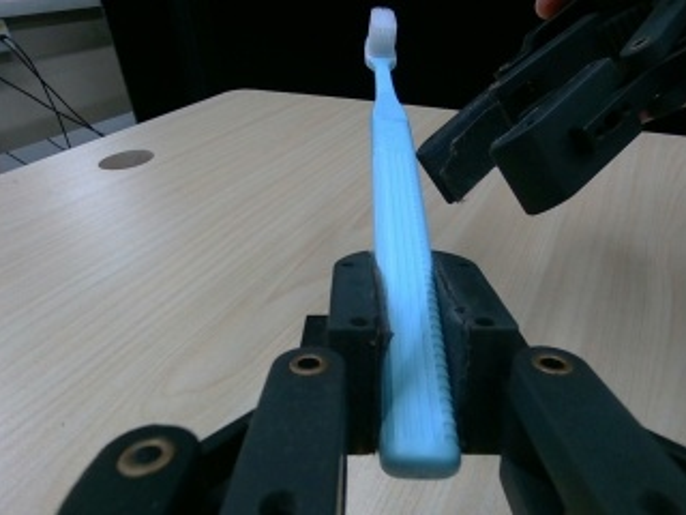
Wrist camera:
| the handle located at (404, 215) depth estimate | 9.7 centimetres. |
| sensor-to-pixel (196, 344) distance | 22.6 centimetres. |
| distance from camera to pixel (449, 224) | 30.5 centimetres. |
| pixel (230, 267)-pixel (654, 295) closer to camera | Pixel (654, 295). |
